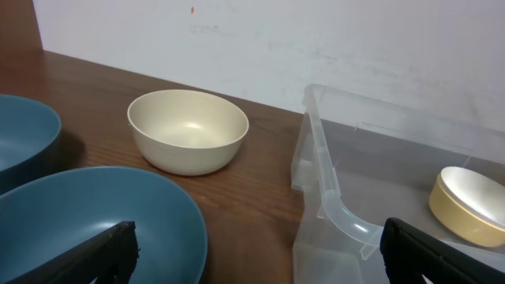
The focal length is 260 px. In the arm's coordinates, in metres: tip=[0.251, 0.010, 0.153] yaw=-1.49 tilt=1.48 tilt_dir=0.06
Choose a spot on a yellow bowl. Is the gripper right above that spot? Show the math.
Yellow bowl: pixel (479, 232)
Spot straight below the gripper: below the picture
Offset right in the picture ≈ 0.337 m
Offset up in the picture ≈ 0.160 m
Picture right, in the arm's axes = (cos(yaw), sin(yaw)) = (cos(-1.49), sin(-1.49)) = (0.081, -0.997)
Picture up, in the arm's axes = (-sin(yaw), cos(yaw)) = (0.997, 0.081)
Move = offset right × picture right + offset up × picture up = 0.337 × (0.081, -0.997) + 0.160 × (0.997, 0.081) = (0.187, -0.323) m
Goal = tip + move = (0.251, 0.010) + (0.187, -0.323) = (0.438, -0.313) m
Distance to move = √(0.187² + (-0.323)²) = 0.373 m
Lined up (within 0.02 m)? 0.373 ≥ 0.02, so no
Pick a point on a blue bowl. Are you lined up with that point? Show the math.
Blue bowl: pixel (61, 208)
Spot straight below the gripper: below the picture
Offset right in the picture ≈ -0.153 m
Offset up in the picture ≈ 0.108 m
Picture right, in the arm's axes = (cos(yaw), sin(yaw)) = (cos(-1.49), sin(-1.49)) = (0.081, -0.997)
Picture up, in the arm's axes = (-sin(yaw), cos(yaw)) = (0.997, 0.081)
Move = offset right × picture right + offset up × picture up = -0.153 × (0.081, -0.997) + 0.108 × (0.997, 0.081) = (0.095, 0.161) m
Goal = tip + move = (0.251, 0.010) + (0.095, 0.161) = (0.346, 0.171) m
Distance to move = √(0.095² + 0.161²) = 0.187 m
Lined up (within 0.02 m)? 0.187 ≥ 0.02, so no
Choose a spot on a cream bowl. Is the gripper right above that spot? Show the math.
Cream bowl: pixel (190, 125)
Spot straight below the gripper: below the picture
Offset right in the picture ≈ -0.075 m
Offset up in the picture ≈ 0.324 m
Picture right, in the arm's axes = (cos(yaw), sin(yaw)) = (cos(-1.49), sin(-1.49)) = (0.081, -0.997)
Picture up, in the arm's axes = (-sin(yaw), cos(yaw)) = (0.997, 0.081)
Move = offset right × picture right + offset up × picture up = -0.075 × (0.081, -0.997) + 0.324 × (0.997, 0.081) = (0.317, 0.101) m
Goal = tip + move = (0.251, 0.010) + (0.317, 0.101) = (0.568, 0.111) m
Distance to move = √(0.317² + 0.101²) = 0.333 m
Lined up (within 0.02 m)? 0.333 ≥ 0.02, so no
